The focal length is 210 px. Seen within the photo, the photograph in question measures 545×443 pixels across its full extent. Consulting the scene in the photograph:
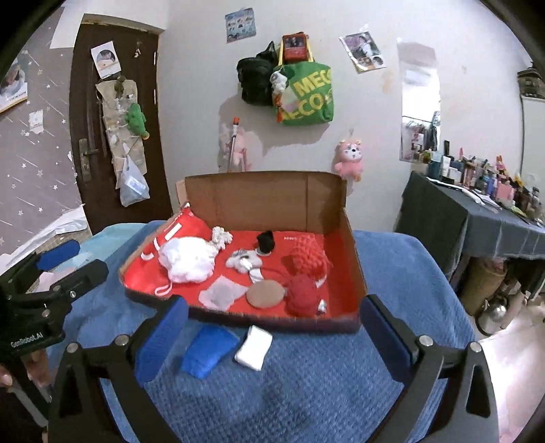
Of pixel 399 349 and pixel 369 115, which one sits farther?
pixel 369 115

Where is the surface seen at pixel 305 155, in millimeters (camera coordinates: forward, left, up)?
(1227, -205, 509)

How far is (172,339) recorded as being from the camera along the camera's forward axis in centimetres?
8.4

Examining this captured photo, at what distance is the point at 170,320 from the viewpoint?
0.281 feet

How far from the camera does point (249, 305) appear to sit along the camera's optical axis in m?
0.29

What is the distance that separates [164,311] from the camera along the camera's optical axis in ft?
0.28

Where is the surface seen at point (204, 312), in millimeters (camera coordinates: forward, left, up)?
(240, 86, -95)

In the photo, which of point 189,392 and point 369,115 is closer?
point 189,392

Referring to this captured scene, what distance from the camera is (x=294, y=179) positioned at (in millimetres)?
407

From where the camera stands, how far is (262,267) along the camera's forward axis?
14.20 inches

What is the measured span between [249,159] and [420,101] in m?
1.22

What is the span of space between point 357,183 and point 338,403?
1.28 m

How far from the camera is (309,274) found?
12.19 inches

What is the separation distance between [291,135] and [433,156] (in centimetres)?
89.3

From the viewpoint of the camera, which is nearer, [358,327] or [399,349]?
[399,349]

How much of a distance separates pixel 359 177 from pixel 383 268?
957mm

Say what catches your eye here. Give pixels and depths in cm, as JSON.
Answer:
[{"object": "cardboard box", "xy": [259, 201], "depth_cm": 44.4}, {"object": "blue blanket", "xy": [340, 375], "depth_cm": 18.7}]

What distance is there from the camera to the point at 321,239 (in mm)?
436
